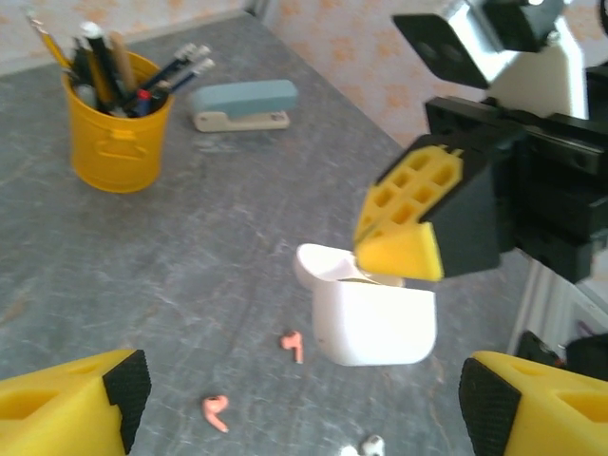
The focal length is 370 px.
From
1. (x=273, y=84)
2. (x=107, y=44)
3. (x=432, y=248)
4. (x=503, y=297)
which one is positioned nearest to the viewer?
(x=432, y=248)

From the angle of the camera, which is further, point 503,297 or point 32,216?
point 503,297

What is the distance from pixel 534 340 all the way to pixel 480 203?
1.669ft

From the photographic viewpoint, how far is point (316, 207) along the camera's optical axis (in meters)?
0.52

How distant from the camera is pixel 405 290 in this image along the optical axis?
0.15 m

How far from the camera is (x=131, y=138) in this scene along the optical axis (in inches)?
13.50

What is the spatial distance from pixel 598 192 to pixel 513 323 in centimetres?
49.4

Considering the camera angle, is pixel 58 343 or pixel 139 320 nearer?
pixel 58 343

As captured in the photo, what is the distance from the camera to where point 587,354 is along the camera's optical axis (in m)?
0.41

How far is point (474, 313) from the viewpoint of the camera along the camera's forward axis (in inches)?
21.29

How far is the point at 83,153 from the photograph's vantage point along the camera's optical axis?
1.218 feet

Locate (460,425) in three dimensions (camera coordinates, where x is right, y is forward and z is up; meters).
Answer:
(0.190, 0.436, -0.231)

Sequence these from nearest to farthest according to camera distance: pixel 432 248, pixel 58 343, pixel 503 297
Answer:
pixel 432 248, pixel 58 343, pixel 503 297

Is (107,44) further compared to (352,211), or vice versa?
(352,211)

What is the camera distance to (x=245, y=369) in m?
0.37

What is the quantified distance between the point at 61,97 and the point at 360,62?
508 millimetres

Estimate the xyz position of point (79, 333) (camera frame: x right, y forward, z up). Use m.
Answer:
(-0.195, 0.329, -0.093)

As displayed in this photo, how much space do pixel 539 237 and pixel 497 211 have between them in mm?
25

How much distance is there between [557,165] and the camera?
15.6 cm

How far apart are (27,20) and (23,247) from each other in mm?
296

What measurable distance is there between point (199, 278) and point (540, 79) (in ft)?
1.12

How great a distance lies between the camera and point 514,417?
7.0 cm

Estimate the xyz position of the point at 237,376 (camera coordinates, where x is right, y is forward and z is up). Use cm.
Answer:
(-6.1, 36.4, -14.4)
